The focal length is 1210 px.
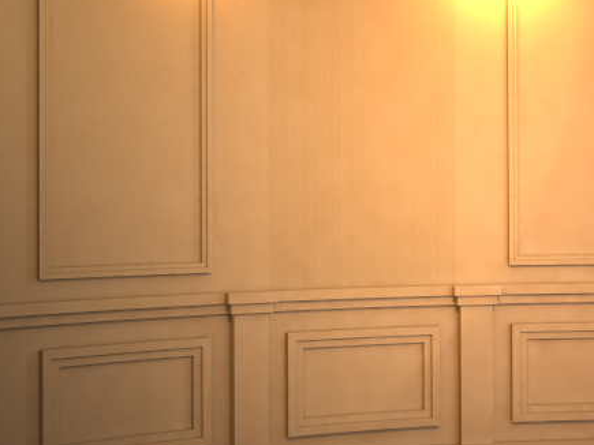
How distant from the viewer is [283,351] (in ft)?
17.3

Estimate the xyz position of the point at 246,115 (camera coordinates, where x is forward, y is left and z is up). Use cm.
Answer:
(520, 21, 45)

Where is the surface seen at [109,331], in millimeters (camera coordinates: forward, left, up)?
(4965, 719, -424)

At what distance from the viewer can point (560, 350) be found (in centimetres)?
543

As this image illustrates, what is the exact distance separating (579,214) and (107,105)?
211 cm

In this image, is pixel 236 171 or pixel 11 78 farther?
pixel 236 171

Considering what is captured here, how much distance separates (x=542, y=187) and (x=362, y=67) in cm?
98

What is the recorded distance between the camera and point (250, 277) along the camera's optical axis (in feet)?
17.1

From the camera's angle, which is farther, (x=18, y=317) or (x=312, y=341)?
(x=312, y=341)

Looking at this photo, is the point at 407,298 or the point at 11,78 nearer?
the point at 11,78

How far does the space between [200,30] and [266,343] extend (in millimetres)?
1330

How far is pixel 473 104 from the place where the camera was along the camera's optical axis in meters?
5.41

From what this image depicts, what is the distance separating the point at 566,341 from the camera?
543cm

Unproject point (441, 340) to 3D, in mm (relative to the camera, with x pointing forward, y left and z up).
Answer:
(5416, -645, -530)

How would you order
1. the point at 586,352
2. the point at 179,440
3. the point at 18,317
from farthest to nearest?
the point at 586,352
the point at 179,440
the point at 18,317

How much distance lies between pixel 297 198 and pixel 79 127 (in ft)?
3.12

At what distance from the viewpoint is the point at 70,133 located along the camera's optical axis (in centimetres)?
487

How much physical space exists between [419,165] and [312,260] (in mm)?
639

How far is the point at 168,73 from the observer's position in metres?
5.07

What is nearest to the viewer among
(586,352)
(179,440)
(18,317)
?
(18,317)

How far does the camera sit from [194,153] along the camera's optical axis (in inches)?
202

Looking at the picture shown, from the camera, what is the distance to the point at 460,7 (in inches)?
213

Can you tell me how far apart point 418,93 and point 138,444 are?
6.22 feet
